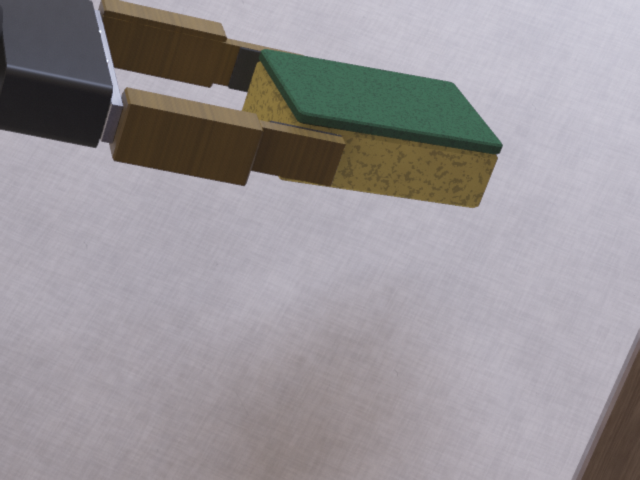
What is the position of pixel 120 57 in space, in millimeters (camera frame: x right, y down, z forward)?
(-100, -91, 913)

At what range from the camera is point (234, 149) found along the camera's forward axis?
2.729 feet

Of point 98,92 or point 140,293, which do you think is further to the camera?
point 140,293

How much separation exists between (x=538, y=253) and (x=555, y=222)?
0.073 ft

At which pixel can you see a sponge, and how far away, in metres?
(382, 126), 0.871 metres

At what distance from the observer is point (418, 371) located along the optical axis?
0.957 metres

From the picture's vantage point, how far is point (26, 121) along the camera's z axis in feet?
2.669

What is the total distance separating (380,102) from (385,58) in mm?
175

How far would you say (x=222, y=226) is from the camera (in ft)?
3.311

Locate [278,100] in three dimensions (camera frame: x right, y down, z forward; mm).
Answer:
(-20, -67, 880)

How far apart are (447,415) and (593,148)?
18.7cm

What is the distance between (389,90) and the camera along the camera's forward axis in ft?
2.999

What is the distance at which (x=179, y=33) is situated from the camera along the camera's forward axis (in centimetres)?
91.3

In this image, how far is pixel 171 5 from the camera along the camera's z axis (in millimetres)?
1093

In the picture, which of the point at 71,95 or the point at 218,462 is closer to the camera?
the point at 71,95

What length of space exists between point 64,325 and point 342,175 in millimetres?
196

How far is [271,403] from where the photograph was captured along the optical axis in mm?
951

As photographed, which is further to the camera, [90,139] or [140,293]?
[140,293]
